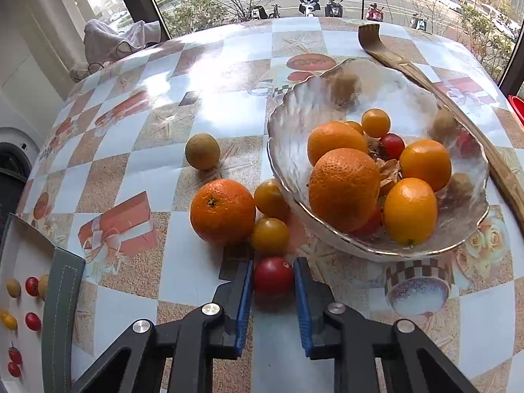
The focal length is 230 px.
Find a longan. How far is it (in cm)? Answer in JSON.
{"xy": [203, 151], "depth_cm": 15.0}
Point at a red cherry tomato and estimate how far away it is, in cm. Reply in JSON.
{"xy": [273, 276], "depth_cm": 10.9}
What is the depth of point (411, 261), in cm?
11.9
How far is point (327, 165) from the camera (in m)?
0.089
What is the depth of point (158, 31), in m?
0.538
